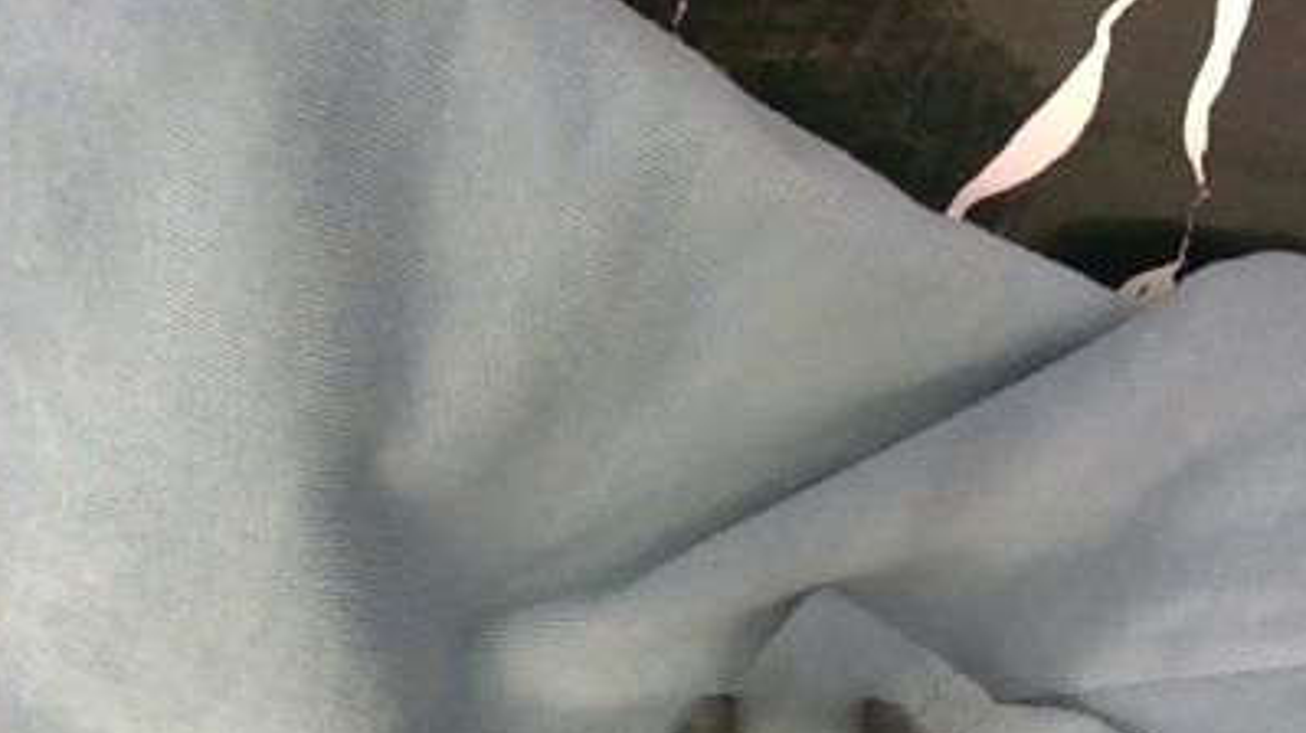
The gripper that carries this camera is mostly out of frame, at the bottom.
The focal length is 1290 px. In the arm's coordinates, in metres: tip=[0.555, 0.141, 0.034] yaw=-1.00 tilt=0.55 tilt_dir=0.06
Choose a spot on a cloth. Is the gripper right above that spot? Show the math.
Cloth: at (319, 377)
Going straight down, the gripper lands at: (789, 717)
Gap right in the picture ≈ -0.045 m
Gap up in the picture ≈ 0.046 m
Picture right, in the arm's axes = (cos(yaw), sin(yaw)) = (cos(-1.00), sin(-1.00)) = (0.540, -0.841)
Picture up, in the arm's axes = (-sin(yaw), cos(yaw)) = (0.841, 0.540)
Move = gap right × picture right + gap up × picture up = -0.045 × (0.540, -0.841) + 0.046 × (0.841, 0.540) = (0.014, 0.063) m
Target = tip + move = (0.555, 0.141) + (0.014, 0.063) = (0.569, 0.204) m
Distance to move = √(0.014² + 0.063²) = 0.065 m
Lined up (within 0.02 m)? 0.065 ≥ 0.02, so no
